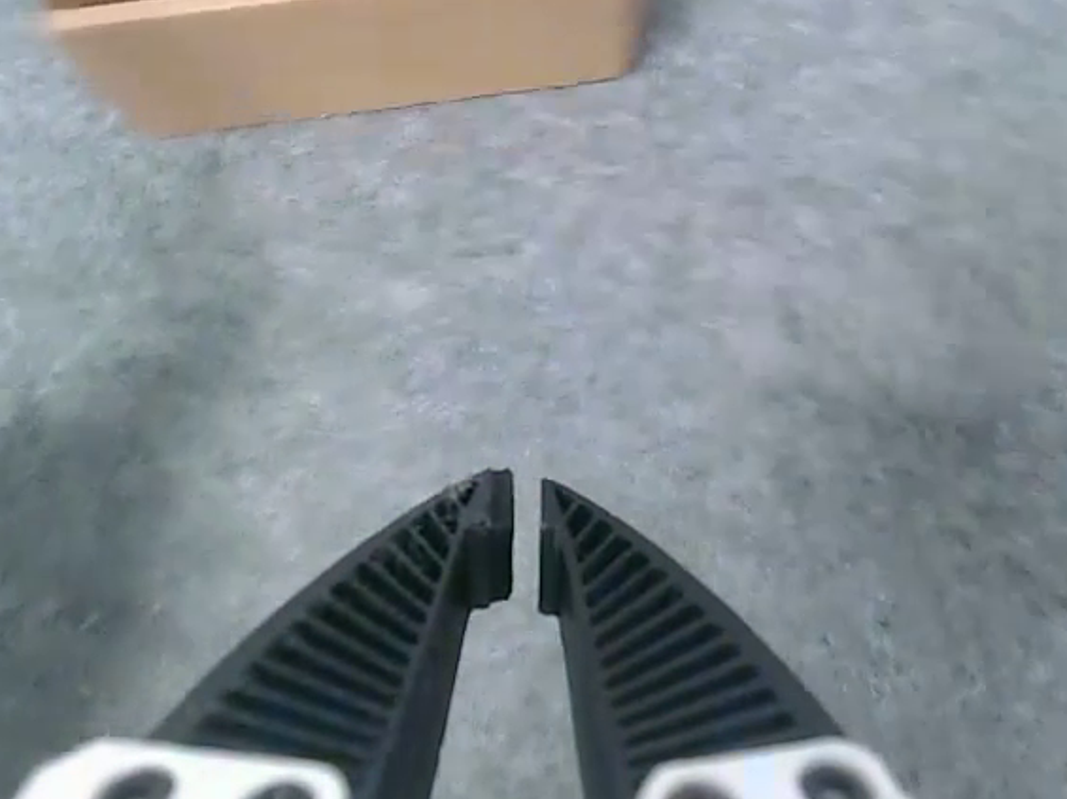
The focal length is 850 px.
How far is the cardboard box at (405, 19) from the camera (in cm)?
27.6
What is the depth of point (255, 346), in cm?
30.5
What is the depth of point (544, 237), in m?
0.312
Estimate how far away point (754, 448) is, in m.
0.288
